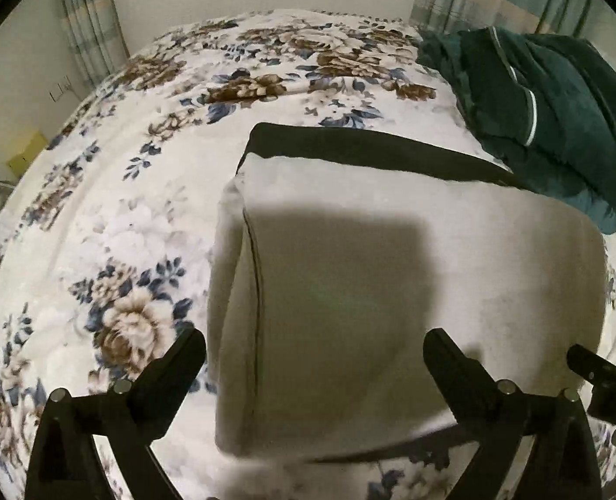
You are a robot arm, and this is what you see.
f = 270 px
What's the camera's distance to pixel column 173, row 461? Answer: Close to 17.9 cm.
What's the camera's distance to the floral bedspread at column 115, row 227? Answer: Close to 29.0 cm.
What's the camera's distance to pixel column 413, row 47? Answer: Close to 54.4 cm.
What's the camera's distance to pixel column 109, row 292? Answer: Close to 25.2 cm.
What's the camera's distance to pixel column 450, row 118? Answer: Close to 41.4 cm.
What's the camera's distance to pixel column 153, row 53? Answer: Close to 55.5 cm.
